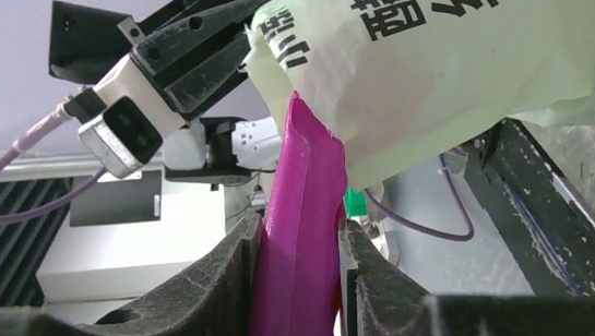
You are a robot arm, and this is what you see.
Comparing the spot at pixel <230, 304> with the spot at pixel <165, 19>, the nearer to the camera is the spot at pixel <230, 304>.
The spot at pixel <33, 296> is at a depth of 353.7 cm.
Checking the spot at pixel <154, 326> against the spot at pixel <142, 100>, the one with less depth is the spot at pixel <154, 326>.
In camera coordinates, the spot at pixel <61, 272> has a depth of 341.5 cm.
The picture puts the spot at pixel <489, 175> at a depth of 52.5 cm.
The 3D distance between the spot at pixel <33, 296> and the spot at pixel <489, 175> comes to 380.5 cm.
